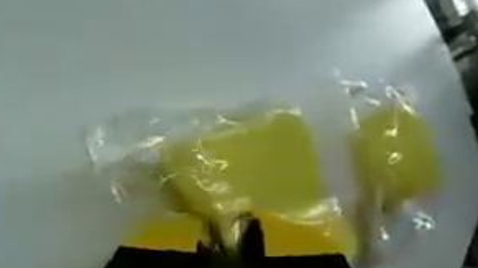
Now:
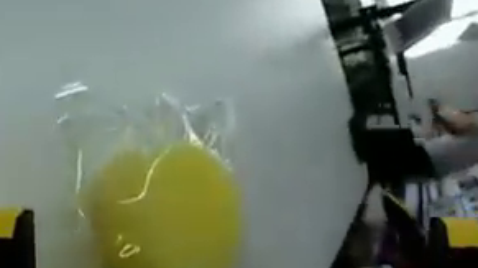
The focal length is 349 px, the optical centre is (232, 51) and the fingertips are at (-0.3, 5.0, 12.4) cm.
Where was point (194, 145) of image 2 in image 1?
[406, 109]
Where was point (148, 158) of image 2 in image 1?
[391, 111]
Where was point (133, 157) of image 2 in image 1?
[383, 110]
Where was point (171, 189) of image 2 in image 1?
[406, 131]
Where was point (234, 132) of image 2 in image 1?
[419, 105]
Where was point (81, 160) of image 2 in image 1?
[354, 114]
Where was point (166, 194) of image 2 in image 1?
[404, 133]
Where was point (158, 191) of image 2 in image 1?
[401, 130]
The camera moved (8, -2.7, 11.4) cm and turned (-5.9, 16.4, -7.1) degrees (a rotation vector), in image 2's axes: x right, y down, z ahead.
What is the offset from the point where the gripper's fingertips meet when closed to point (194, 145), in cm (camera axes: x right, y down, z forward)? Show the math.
Match in image 1: (406, 109)
Lens distortion: too large to triangulate
Estimated depth ~ 17.6 cm
Right of the camera ~ -2.0 cm
Down from the camera ~ 4.9 cm
From the fingertips = (right, down, depth) - fingertips = (-2.0, 4.9, 17.6) - (-0.3, 5.0, 12.4) = (-1.7, -0.1, 5.2) cm
Between the fingers? no
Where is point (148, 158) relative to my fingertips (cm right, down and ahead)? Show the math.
Match in image 1: (391, 111)
Lens distortion: too large to triangulate
Estimated depth ~ 15.2 cm
Right of the camera ~ -3.9 cm
Down from the camera ~ 4.9 cm
From the fingertips = (right, down, depth) - fingertips = (-3.9, 4.9, 15.2) - (-0.3, 5.0, 12.4) = (-3.6, -0.1, 2.8) cm
Between the fingers? no
